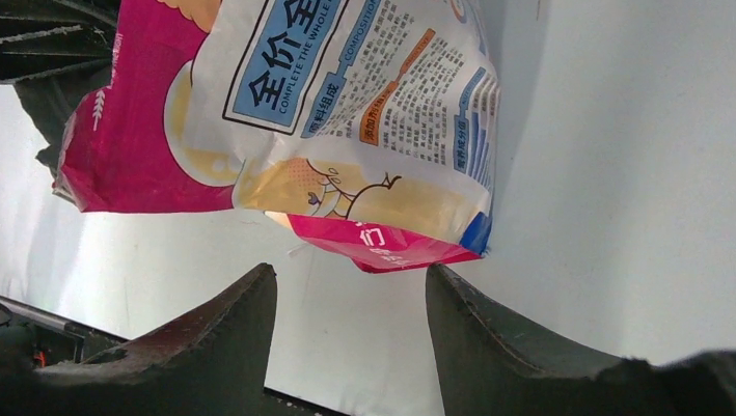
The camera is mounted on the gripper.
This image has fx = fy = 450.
pixel (516, 283) camera distance ... 38 centimeters
camera-to-pixel (31, 166) distance ... 64 centimeters
pixel (145, 4) or pixel (277, 273) in front ... Pixel (145, 4)
3D dist pixel (277, 273) to pixel (31, 166) ... 46 centimeters
pixel (647, 16) depth from viewpoint ... 36 centimeters
spatial distance pixel (145, 4) to pixel (647, 16) ... 38 centimeters
which farther pixel (294, 183) vs pixel (224, 42) ... Pixel (294, 183)
